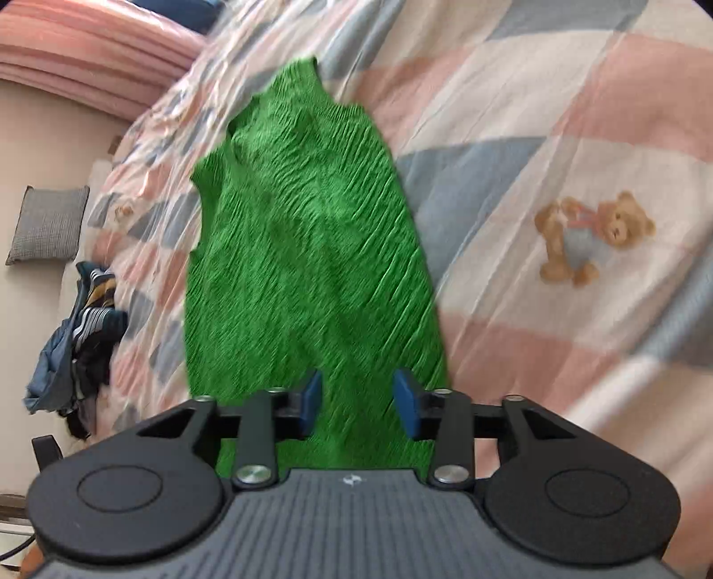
### distance from camera to the spot at (x=123, y=125)? A rough figure will do. Write numbers in words.
One hundred fifty-three centimetres.

### Is the spot at (x=147, y=194) nearer to the point the photo was taken from than the spot at (x=273, y=128)? Write 1 for yes and 0 for no.
0

### Less than 10 centimetres between the lens and the spot at (x=359, y=274)? Write 1 for yes and 0 for no.
0

### How far is the spot at (x=415, y=310) from me, looking through this camera? A rough figure will do. Write numbers in words.
Twenty-two centimetres.

### In this picture, how far from the camera is the spot at (x=580, y=295)? A rough figure will do. Write numbers in words.
Fifteen centimetres.

### So how far away from us is the spot at (x=536, y=356) in this picture? A rough figure will do. Write numbers in words.
Seventeen centimetres.

